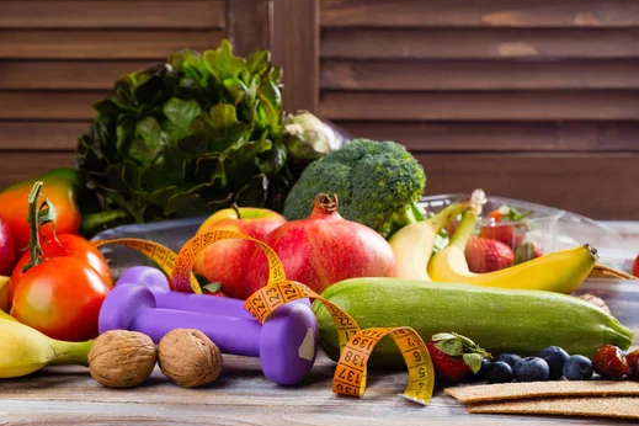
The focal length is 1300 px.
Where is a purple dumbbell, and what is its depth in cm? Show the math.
Pixel: (224, 330)
Opposite edges: (104, 303), (315, 350)
Size in pixels = sqrt((315 - 104)^2 + (350 - 303)^2) = 216 px
Real size ≈ 13.3 cm
Distance = focal length * real size / size in pixels = 1300 * 13.3 / 216 = 80.0 cm
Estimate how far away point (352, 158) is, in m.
1.115
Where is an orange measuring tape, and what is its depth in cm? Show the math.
Pixel: (291, 292)
Opposite edges: (101, 240), (431, 381)
Size in pixels = sqrt((431 - 101)^2 + (381 - 240)^2) = 359 px
Real size ≈ 21.8 cm
Distance = focal length * real size / size in pixels = 1300 * 21.8 / 359 = 78.9 cm
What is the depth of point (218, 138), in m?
1.154
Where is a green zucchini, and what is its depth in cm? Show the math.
Pixel: (468, 317)
Opposite edges: (313, 307), (630, 331)
Size in pixels = sqrt((630 - 313)^2 + (331 - 307)^2) = 318 px
Real size ≈ 20.0 cm
Distance = focal length * real size / size in pixels = 1300 * 20.0 / 318 = 81.8 cm
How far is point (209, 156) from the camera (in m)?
1.136
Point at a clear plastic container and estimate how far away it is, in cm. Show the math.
Pixel: (554, 228)
Opposite edges: (424, 198), (635, 253)
Size in pixels = sqrt((635 - 424)^2 + (253 - 198)^2) = 218 px
Real size ≈ 19.7 cm
Distance = focal length * real size / size in pixels = 1300 * 19.7 / 218 = 117.5 cm
